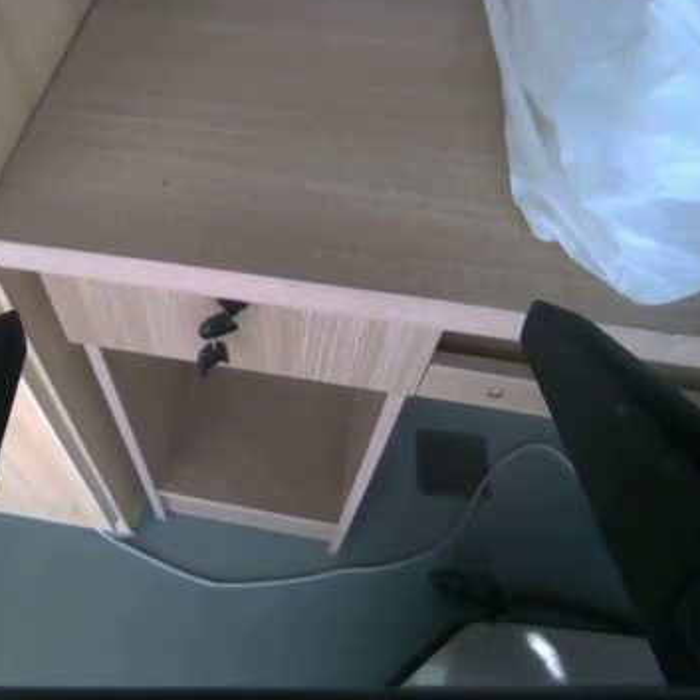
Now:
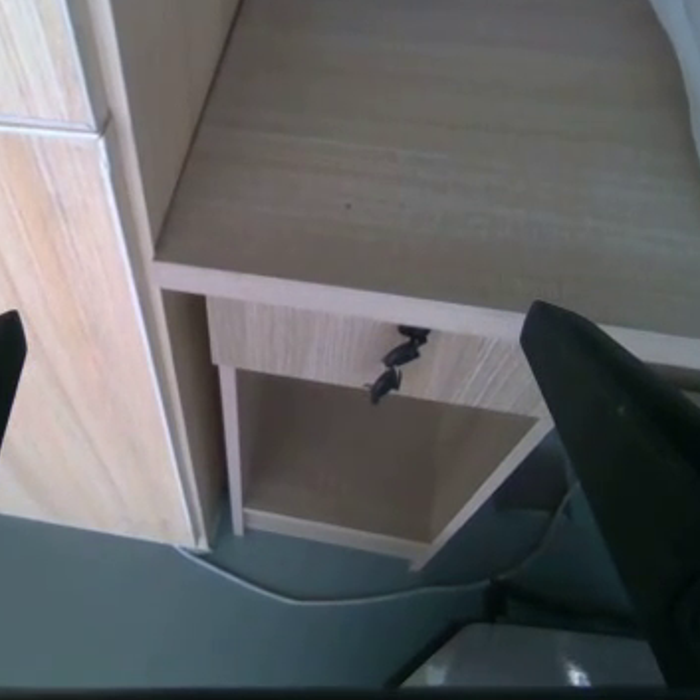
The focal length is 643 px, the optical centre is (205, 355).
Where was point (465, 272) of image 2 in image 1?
[265, 243]
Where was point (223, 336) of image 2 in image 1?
[68, 313]
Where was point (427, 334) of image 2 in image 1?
[244, 306]
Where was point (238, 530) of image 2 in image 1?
[160, 514]
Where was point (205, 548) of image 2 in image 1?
[126, 531]
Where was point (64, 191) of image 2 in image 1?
out of view
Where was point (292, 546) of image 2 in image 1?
[214, 530]
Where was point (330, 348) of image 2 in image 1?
[164, 321]
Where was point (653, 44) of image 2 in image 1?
[489, 26]
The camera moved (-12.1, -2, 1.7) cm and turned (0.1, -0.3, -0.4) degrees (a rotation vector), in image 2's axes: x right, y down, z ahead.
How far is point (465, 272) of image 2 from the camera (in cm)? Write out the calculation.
In image 1: (265, 243)
Lens distortion: small
Without the rotation = (265, 243) rotated by (-0.1, 0.3, 0.4) degrees = (269, 245)
Shift in x = 269 - 465 = -196 px
Pixels from centre = 269 - 205 = 64 px
Depth = (focal length * move right - pixels from centre * move ahead) / shift = (643 * (-12.1) - 64 * 1.7) / (-196) = (-7780.3 - 108.8) / (-196) = -7889.1 / (-196) = 40.3 cm
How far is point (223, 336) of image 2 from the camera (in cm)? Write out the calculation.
In image 1: (68, 313)
Lens distortion: small
Without the rotation = (68, 313) rotated by (-0.1, 0.3, 0.4) degrees = (72, 313)
Shift in x = 72 - 223 = -151 px
Pixels from centre = 72 - 205 = -133 px
Depth = (focal length * move right - pixels from centre * move ahead) / shift = (643 * (-12.1) - (-133) * 1.7) / (-151) = (-7780.3 - (-226.1)) / (-151) = -7554.2 / (-151) = 50.0 cm
